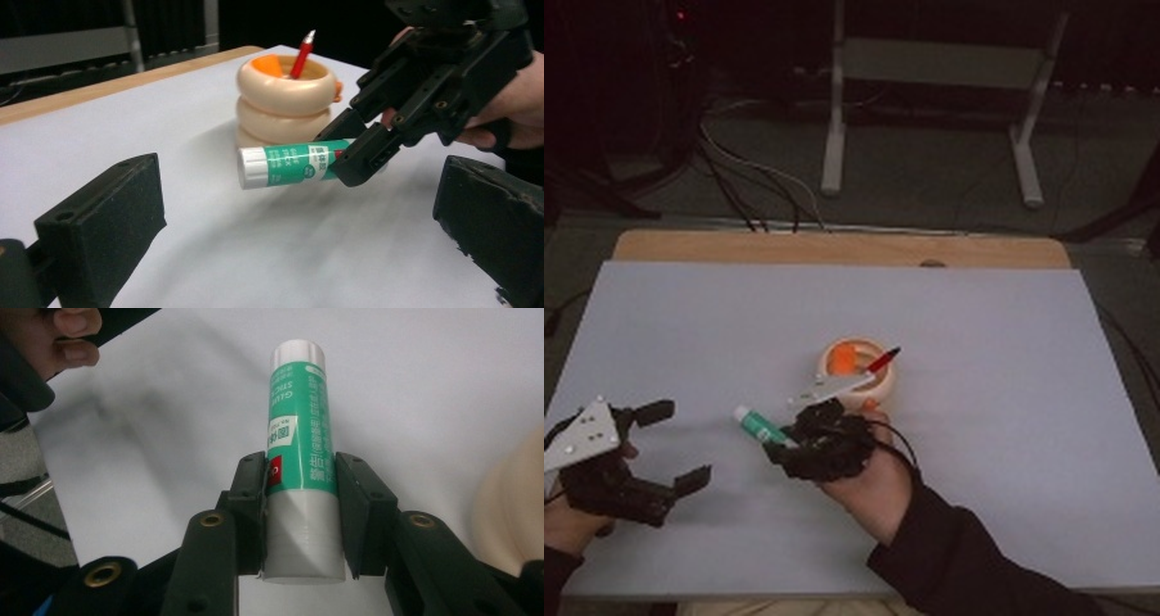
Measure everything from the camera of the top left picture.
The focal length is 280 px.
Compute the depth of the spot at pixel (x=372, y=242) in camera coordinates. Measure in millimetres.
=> It's roughly 233 mm from the lens.
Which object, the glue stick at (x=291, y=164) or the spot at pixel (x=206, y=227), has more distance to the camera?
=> My answer is the spot at pixel (x=206, y=227).
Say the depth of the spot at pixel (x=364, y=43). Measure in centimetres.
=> The spot at pixel (x=364, y=43) sits about 92.9 cm away.
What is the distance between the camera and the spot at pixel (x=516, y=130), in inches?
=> The spot at pixel (x=516, y=130) sits about 8.2 in away.
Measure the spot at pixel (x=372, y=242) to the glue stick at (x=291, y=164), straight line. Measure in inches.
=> About 4.8 in, straight-line.
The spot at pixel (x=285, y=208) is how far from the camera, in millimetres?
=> Approximately 257 mm.
